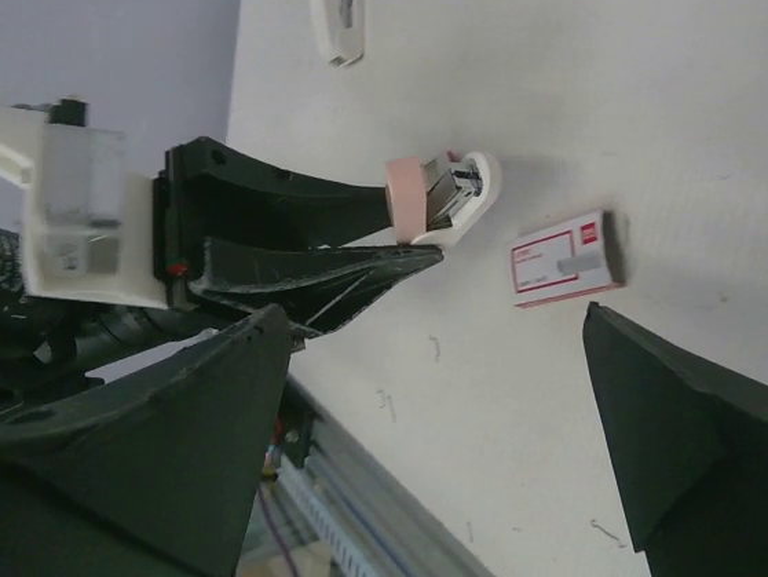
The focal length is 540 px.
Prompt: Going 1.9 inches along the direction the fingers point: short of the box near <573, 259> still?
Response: yes

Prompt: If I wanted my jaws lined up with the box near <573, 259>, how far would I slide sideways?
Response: 2.7 inches right

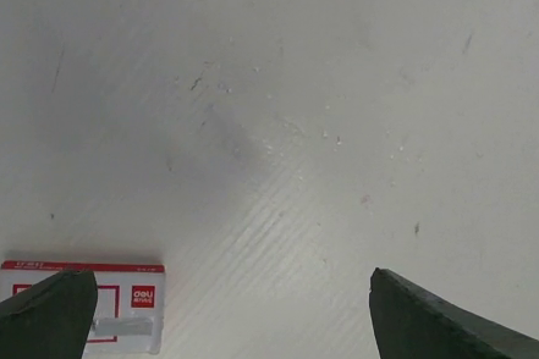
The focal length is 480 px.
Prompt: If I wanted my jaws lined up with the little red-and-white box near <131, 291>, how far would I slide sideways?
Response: 1.7 inches left

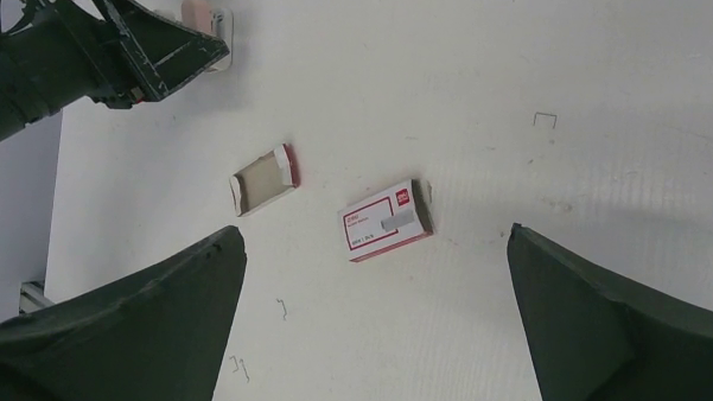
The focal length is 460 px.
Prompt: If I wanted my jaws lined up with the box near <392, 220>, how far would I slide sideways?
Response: 0.3 inches right

